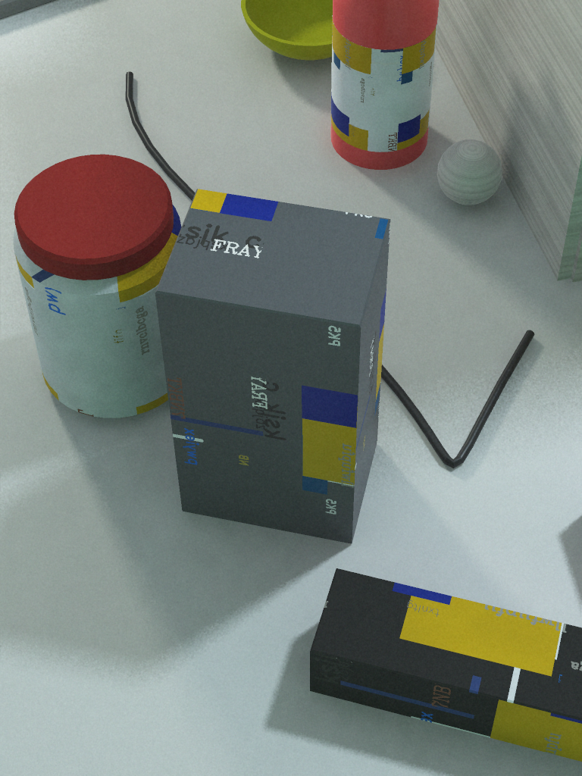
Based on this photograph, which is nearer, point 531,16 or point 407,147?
point 531,16

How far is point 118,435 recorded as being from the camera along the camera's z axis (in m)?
0.778

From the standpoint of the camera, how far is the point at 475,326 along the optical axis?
2.704 ft

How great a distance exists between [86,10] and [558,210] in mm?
394

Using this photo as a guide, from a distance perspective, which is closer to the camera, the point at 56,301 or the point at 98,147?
the point at 56,301

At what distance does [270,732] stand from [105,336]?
213 millimetres

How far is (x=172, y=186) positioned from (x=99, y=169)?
0.572ft

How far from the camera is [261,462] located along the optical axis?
0.694m

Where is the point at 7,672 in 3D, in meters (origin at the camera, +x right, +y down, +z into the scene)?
(-0.137, 0.137, 0.688)

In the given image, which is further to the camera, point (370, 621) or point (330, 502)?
point (330, 502)

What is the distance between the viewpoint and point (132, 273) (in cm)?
70.4

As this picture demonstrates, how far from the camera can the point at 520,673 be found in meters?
0.640

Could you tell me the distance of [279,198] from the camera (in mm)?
893

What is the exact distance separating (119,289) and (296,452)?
120 millimetres

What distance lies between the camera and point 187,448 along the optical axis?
69.9 centimetres

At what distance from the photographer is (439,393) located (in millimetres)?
793

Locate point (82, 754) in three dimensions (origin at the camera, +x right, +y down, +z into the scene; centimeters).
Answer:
(-9.7, 17.0, 66.1)
